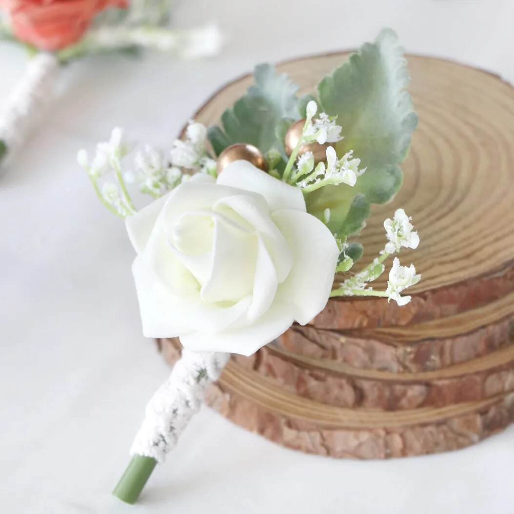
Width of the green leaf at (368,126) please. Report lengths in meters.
0.026 meters.

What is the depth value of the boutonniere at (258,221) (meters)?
0.250 meters.

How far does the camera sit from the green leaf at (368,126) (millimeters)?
283 millimeters.

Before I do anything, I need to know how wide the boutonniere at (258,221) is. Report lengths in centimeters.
9.0 centimeters.

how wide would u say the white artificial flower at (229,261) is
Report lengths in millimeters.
52 millimeters.

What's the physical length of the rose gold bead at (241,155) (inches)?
0.5 inches.

